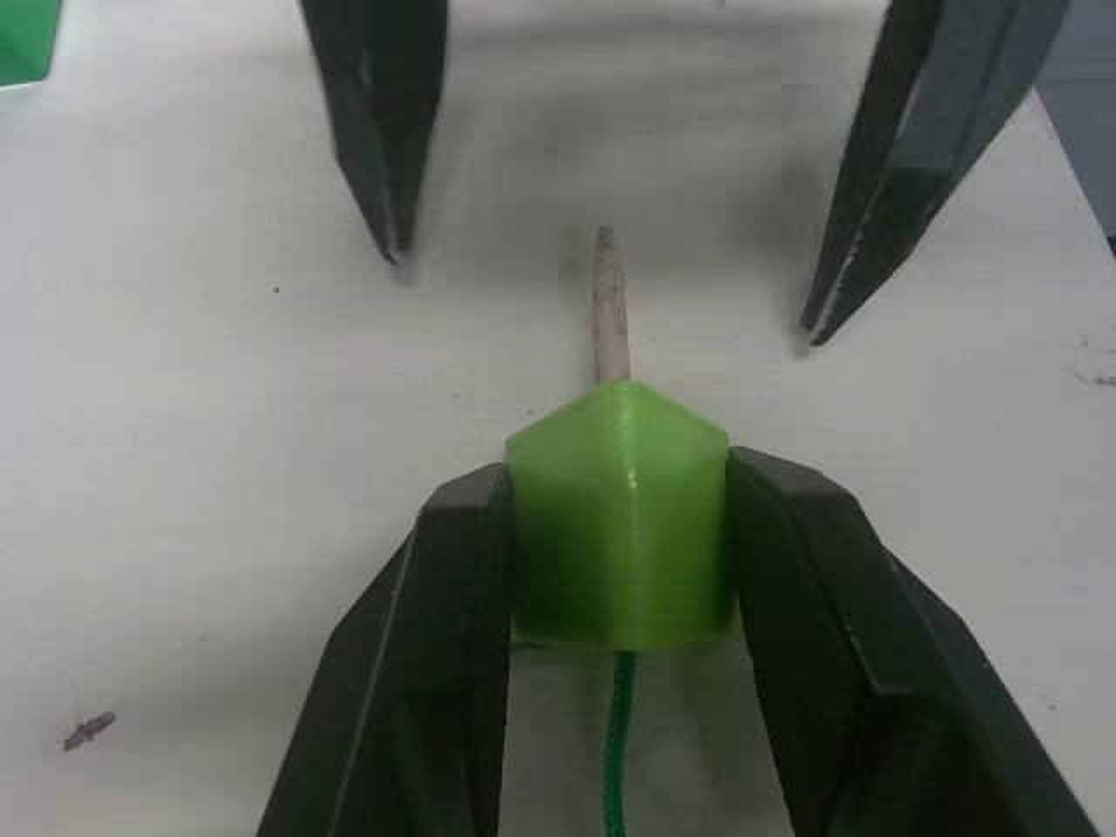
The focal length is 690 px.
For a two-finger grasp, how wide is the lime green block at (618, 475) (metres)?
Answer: 0.027 metres wide.
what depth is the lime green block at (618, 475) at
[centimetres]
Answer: 8.0 centimetres.
